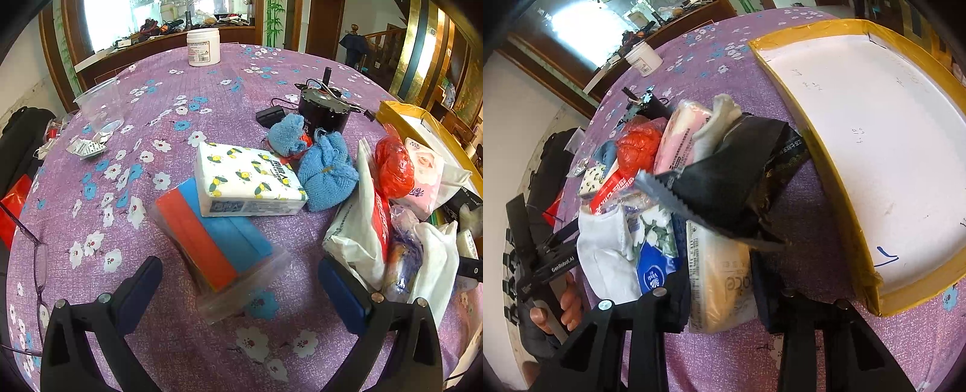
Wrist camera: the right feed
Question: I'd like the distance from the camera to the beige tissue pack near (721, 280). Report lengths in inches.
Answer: Roughly 3.6 inches.

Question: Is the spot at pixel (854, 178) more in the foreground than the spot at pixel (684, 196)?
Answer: no

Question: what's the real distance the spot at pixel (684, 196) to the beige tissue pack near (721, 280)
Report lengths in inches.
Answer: Straight line: 1.8 inches.

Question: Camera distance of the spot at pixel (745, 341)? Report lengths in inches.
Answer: Roughly 4.2 inches.

